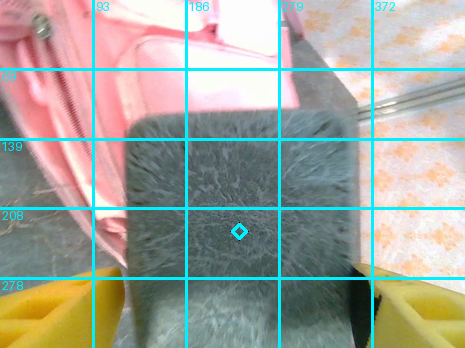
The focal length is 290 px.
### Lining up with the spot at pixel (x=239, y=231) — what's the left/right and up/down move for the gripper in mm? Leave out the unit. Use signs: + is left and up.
[-2, +22]

